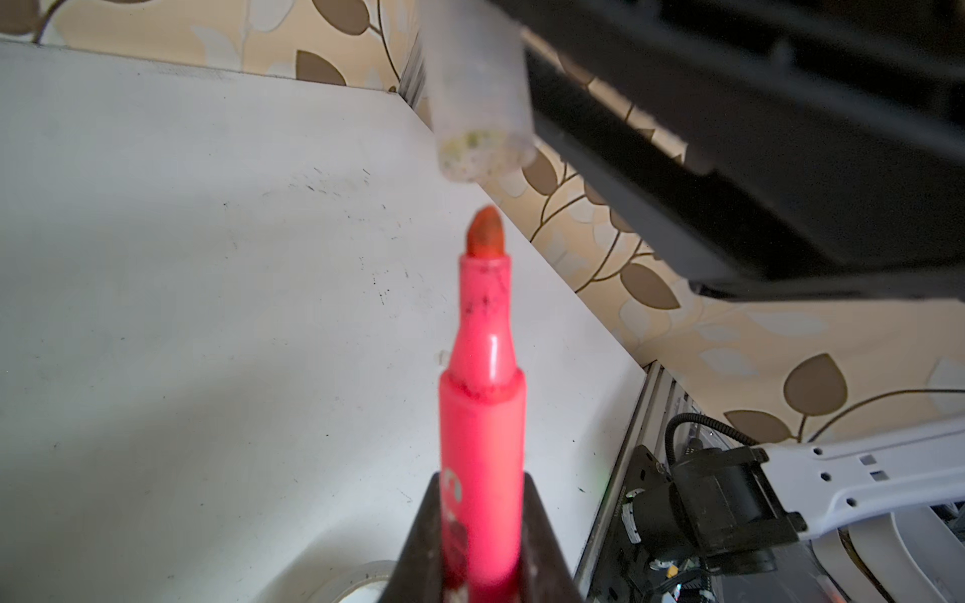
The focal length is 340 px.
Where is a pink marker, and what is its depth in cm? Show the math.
Position in the image: (490, 554)
Edges: (440, 404), (524, 404)
Span in pixels = 524 - 440 = 84 px
Physical span ≈ 1.5 cm
Distance = focal length · physical span / span in pixels = 340 · 1.5 / 84 = 6.1 cm
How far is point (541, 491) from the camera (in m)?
0.343
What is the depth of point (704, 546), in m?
0.284
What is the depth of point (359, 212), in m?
0.434
